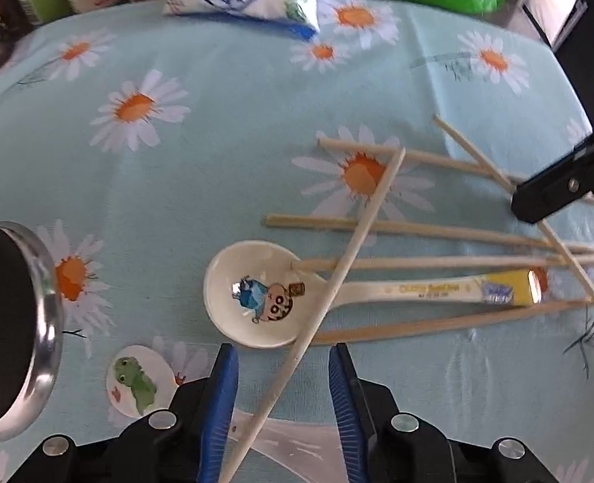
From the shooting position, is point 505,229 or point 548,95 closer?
point 505,229

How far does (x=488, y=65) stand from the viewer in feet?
0.685

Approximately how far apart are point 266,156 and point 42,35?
248 mm

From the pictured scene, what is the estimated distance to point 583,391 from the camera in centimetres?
13.3

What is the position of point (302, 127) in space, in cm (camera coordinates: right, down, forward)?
(0.3, -5.8, 17.8)

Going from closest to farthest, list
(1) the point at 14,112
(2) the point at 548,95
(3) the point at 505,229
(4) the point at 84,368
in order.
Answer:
(4) the point at 84,368
(3) the point at 505,229
(1) the point at 14,112
(2) the point at 548,95

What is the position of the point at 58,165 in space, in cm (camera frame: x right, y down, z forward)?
(-13.4, -4.5, 16.8)

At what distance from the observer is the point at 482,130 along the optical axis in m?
0.185

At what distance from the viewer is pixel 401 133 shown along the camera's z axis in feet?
0.590

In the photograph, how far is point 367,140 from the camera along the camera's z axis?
6.96 inches

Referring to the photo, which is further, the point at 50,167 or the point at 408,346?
the point at 50,167

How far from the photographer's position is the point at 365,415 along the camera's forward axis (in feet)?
0.256

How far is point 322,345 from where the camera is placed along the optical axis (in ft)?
0.460

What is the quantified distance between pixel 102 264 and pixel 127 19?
196 mm

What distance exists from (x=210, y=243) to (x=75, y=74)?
169mm

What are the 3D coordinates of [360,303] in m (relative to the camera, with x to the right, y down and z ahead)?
(0.027, 0.025, 0.146)

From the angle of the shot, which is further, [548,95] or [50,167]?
[548,95]

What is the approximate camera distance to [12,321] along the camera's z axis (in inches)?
4.46

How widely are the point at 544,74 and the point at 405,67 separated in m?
0.133

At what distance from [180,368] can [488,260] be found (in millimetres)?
145

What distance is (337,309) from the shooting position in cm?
14.5

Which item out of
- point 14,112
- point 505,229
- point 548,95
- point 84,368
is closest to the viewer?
point 84,368

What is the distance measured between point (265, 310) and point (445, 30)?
0.238m
